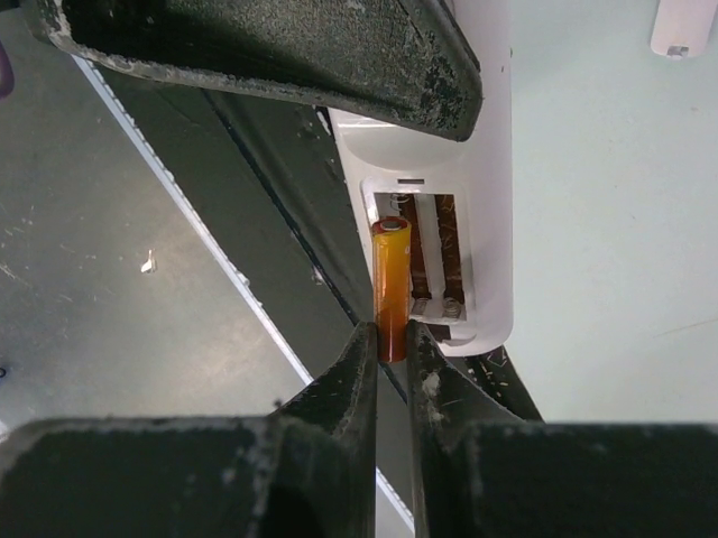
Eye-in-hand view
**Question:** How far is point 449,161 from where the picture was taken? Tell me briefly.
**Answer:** Approximately 11.2 cm.

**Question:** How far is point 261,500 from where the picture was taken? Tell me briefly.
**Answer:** Approximately 3.1 cm.

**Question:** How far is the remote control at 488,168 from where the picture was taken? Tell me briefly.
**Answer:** Approximately 11.5 cm.

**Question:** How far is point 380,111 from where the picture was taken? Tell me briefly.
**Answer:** Approximately 9.8 cm.

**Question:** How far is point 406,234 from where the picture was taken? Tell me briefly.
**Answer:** Approximately 12.7 cm.

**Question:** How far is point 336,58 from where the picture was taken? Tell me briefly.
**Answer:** Approximately 9.5 cm.

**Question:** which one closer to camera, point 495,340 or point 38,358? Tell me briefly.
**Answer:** Should be point 495,340.

